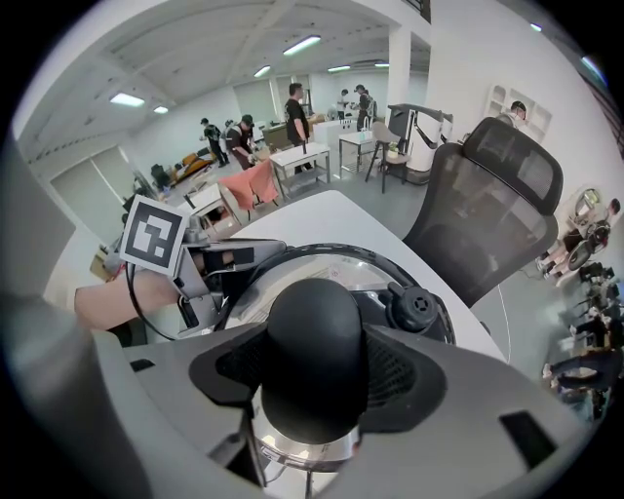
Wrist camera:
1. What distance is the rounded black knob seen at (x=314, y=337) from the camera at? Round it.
About 9 cm
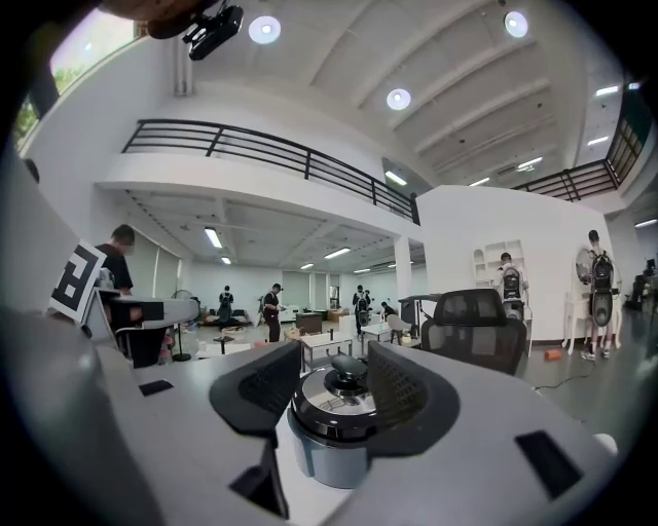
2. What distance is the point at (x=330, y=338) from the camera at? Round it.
About 222 cm
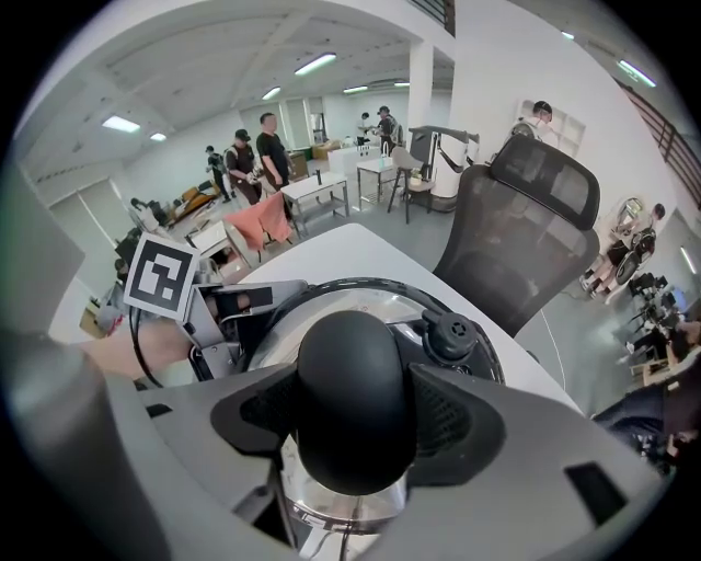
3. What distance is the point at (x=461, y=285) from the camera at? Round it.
About 62 cm
